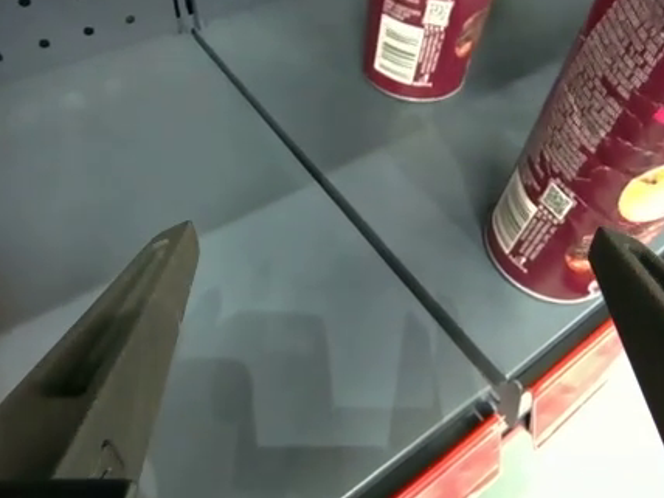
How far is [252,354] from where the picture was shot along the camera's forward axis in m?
0.209

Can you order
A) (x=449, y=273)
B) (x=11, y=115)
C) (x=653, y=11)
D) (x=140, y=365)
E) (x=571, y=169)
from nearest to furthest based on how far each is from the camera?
1. (x=140, y=365)
2. (x=653, y=11)
3. (x=571, y=169)
4. (x=449, y=273)
5. (x=11, y=115)

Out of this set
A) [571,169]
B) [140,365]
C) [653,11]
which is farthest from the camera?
[571,169]

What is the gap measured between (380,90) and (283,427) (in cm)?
21.3

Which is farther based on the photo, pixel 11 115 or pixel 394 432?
pixel 11 115

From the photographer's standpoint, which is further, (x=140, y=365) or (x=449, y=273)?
(x=449, y=273)

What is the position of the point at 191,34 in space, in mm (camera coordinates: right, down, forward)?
(-97, -149, 364)

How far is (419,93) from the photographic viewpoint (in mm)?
310

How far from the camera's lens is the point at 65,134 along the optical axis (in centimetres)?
29.7

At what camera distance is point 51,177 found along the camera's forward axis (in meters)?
0.274

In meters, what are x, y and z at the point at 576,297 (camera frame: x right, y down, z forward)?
(0.113, 0.022, 0.230)

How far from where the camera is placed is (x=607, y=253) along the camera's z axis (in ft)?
0.379

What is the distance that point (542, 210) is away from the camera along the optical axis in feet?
0.666

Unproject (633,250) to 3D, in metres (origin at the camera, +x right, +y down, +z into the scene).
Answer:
(0.067, 0.000, 0.110)

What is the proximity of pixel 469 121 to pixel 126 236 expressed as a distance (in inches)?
7.95

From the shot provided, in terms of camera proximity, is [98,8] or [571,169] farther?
[98,8]

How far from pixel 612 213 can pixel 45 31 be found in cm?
32.6

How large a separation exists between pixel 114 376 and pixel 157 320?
0.063ft

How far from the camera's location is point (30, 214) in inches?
10.08

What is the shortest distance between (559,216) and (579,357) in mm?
75

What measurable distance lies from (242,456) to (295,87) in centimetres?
22.2

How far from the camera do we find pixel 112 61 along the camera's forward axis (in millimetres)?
345

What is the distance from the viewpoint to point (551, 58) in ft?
1.149
